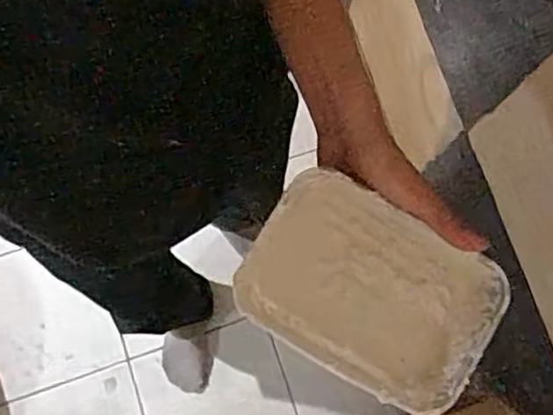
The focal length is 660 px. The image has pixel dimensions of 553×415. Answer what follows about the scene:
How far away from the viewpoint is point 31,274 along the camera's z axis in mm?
1474

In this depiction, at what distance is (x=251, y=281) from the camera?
0.49 meters

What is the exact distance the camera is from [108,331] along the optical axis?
1.45 m

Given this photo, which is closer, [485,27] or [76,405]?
[485,27]

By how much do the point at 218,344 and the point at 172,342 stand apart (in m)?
0.09

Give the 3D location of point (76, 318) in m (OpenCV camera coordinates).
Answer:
(-0.423, 0.232, 1.446)

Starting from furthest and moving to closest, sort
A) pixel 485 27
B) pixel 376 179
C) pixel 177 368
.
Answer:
1. pixel 177 368
2. pixel 485 27
3. pixel 376 179

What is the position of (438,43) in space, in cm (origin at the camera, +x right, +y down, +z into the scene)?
(23.2, -23.5, 92.5)

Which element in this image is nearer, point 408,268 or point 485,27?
point 408,268

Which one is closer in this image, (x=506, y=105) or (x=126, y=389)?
(x=506, y=105)

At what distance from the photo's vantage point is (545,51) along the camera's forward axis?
64.8 centimetres

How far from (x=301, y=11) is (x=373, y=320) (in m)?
0.24

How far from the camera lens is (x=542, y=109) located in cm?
69.4

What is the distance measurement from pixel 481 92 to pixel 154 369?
0.90 metres

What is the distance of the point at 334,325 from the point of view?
511 millimetres

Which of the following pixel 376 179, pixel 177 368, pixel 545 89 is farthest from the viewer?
pixel 177 368

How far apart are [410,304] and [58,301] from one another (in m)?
1.11

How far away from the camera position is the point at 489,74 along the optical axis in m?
0.80

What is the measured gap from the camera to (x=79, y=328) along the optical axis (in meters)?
1.44

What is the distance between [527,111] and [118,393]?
1031mm

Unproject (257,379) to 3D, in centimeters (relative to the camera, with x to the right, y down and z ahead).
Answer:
(-3.8, 35.1, 139.7)

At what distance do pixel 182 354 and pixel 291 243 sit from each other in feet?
2.95

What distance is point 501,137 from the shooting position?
82.2 centimetres
